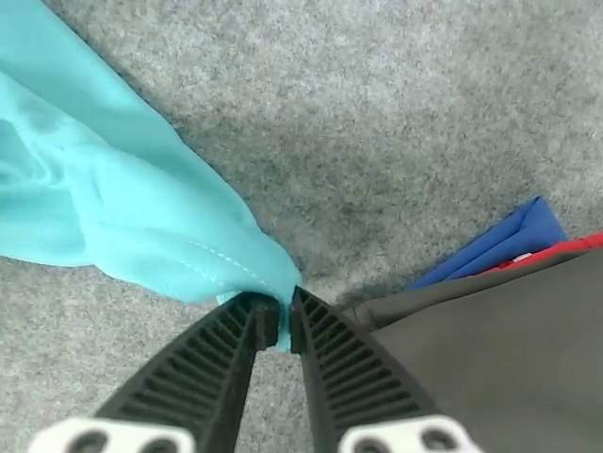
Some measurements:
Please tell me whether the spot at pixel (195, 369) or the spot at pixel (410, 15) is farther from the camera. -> The spot at pixel (410, 15).
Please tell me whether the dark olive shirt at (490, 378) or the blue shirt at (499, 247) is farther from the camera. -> The blue shirt.
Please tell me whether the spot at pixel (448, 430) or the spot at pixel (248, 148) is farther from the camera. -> The spot at pixel (248, 148).
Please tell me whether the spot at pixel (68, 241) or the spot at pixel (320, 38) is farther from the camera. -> The spot at pixel (320, 38).
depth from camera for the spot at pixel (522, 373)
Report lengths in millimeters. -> Roughly 200 millimetres.
